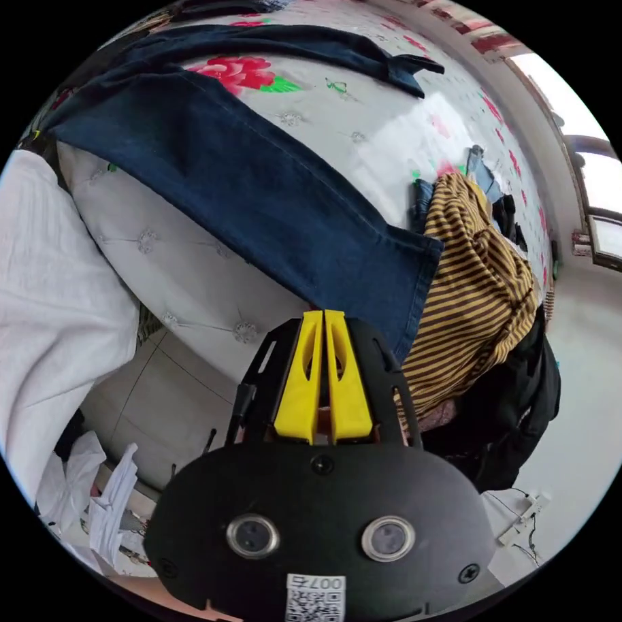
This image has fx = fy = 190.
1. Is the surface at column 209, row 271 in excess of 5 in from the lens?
Yes
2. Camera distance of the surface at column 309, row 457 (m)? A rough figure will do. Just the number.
0.04
